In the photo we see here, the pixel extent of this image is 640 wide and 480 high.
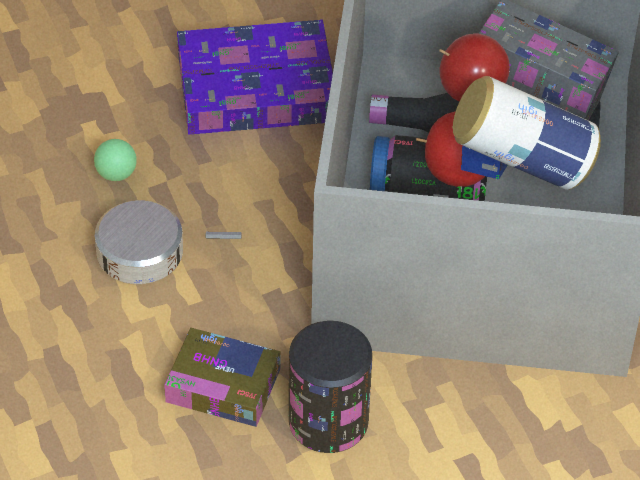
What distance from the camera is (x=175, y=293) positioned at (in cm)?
208.3

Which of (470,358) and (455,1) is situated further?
(455,1)

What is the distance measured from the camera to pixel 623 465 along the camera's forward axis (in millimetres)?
1962

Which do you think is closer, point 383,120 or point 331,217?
point 331,217

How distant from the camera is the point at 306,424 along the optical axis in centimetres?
193.7

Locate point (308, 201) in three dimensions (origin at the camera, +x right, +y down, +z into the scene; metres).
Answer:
(-0.012, -0.039, 2.161)

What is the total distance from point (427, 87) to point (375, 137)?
9.1 centimetres

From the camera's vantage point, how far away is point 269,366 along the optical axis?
1992 mm

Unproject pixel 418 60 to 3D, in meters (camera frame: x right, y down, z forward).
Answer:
(0.105, -0.191, 2.286)

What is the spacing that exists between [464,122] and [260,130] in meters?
0.350

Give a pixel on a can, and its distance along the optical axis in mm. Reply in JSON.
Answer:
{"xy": [526, 133], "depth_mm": 1916}

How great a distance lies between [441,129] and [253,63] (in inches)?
10.75

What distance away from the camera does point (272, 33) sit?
7.432ft

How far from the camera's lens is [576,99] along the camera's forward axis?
2094mm

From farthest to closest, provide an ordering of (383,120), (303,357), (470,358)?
(383,120), (470,358), (303,357)

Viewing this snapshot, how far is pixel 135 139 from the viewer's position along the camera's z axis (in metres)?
2.211

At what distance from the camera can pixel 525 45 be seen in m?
2.099

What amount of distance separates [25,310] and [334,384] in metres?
0.353
